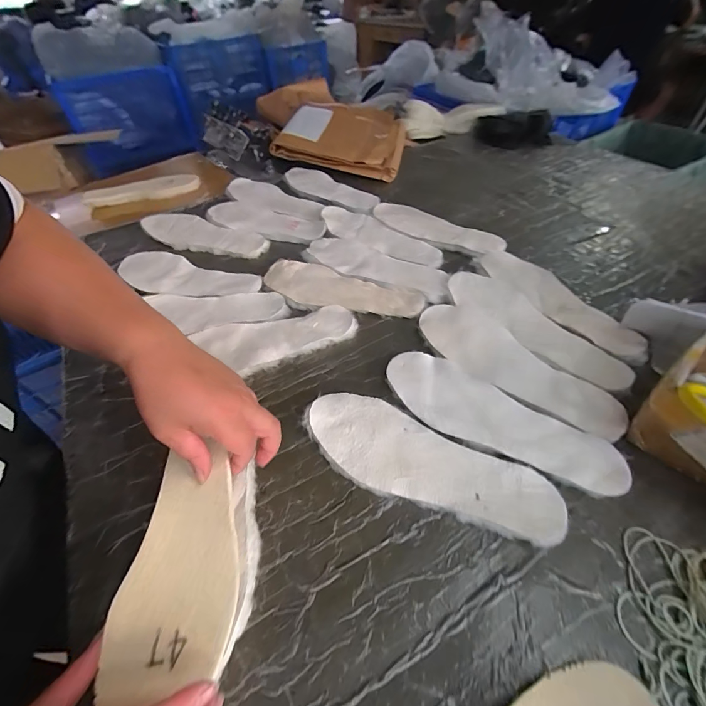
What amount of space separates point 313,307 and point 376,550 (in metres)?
0.332

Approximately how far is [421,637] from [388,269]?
463 millimetres

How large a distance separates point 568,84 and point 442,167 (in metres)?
0.548

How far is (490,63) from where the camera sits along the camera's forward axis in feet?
3.505

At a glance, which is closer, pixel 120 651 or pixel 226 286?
pixel 120 651

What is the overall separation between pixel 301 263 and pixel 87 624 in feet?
1.596

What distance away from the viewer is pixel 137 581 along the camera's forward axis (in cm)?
28.3

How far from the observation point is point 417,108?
101.1 centimetres

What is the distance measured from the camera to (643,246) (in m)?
0.599

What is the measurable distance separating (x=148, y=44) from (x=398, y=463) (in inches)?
109.93

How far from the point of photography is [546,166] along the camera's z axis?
0.826m

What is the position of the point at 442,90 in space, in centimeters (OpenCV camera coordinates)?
(32.2, -93.6, 122.6)

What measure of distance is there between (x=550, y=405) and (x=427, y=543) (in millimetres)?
203

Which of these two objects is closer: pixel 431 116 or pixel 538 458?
pixel 538 458

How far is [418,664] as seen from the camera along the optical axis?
26.6cm

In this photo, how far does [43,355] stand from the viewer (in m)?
0.439

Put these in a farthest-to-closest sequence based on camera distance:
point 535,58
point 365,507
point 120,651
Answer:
point 535,58 → point 365,507 → point 120,651

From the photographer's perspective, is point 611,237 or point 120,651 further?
point 611,237

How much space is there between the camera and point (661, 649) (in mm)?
260

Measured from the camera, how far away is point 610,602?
283 millimetres

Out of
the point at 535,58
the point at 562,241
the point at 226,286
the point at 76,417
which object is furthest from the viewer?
the point at 535,58

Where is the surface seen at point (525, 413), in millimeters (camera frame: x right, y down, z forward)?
(191, 66, 387)

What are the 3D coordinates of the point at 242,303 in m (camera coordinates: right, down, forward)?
(-0.162, -0.073, 0.521)
